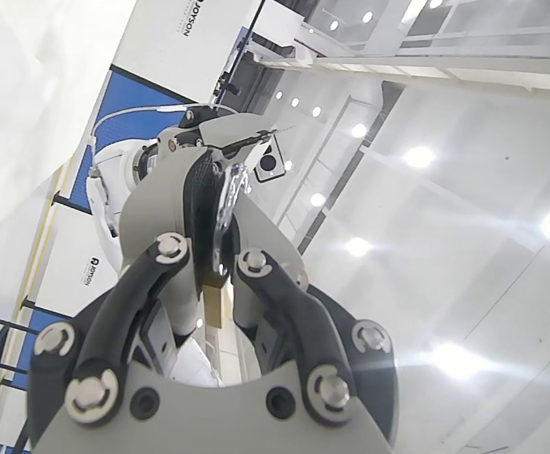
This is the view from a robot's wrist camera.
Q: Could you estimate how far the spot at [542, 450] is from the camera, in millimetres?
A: Roughly 5601 millimetres from the viewpoint.
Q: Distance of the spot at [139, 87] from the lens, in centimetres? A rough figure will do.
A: Looks like 285 centimetres.
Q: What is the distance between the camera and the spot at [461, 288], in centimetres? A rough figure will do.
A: Around 694 centimetres.
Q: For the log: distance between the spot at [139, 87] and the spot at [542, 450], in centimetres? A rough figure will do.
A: Around 777 centimetres, point to point.
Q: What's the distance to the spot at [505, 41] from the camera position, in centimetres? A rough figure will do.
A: Depth: 599 centimetres.
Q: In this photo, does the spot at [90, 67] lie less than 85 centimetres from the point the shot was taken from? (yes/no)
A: Yes
